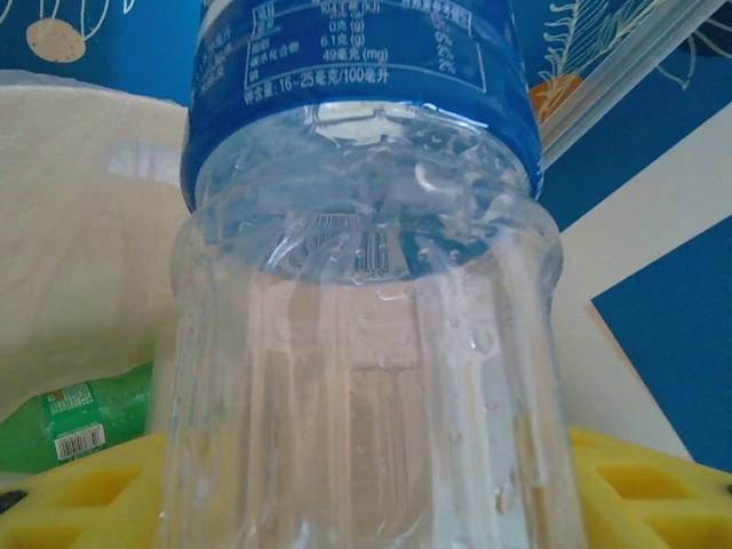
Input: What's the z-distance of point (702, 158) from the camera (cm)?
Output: That's 55.0 centimetres.
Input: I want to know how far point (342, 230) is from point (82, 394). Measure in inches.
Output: roughly 14.6 inches
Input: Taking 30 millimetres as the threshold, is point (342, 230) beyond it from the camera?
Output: Yes
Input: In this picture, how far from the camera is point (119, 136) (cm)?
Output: About 23.4 centimetres.
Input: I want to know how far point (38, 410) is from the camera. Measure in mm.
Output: It's about 333 millimetres away.
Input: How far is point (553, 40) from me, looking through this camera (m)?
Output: The camera is 0.525 metres from point (553, 40).
